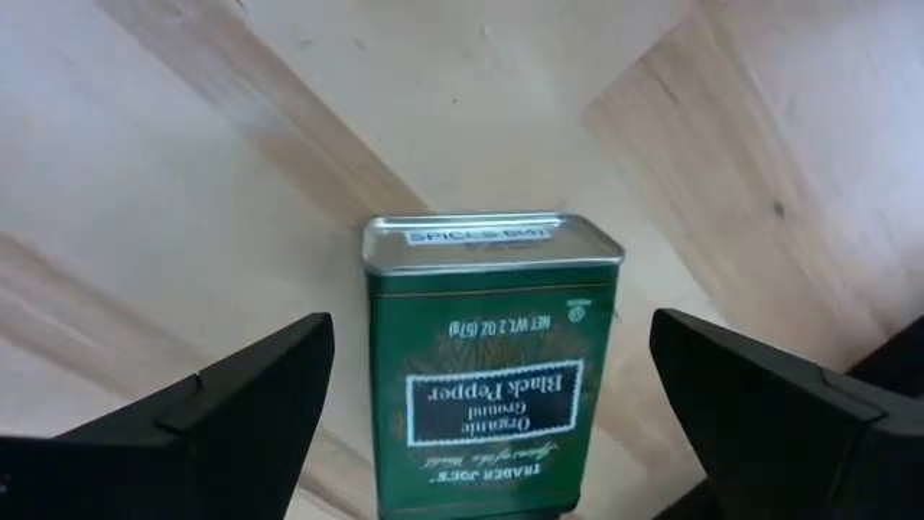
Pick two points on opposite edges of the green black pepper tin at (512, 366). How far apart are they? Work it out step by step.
Actual span ≈ 5.6 cm
Endpoints: (370, 366), (604, 366)
Apparent span = 604 - 370 = 234 px
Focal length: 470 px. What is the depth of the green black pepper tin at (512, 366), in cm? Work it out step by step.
Distance from the camera = focal length * actual span / apparent span = 470 * 5.6 / 234 = 11.2 cm
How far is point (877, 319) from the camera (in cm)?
17.0
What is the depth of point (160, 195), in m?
0.111
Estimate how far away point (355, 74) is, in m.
0.109
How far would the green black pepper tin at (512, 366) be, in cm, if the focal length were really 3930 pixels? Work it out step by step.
Distance from the camera = focal length * actual span / apparent span = 3930 * 5.6 / 234 = 94.1 cm
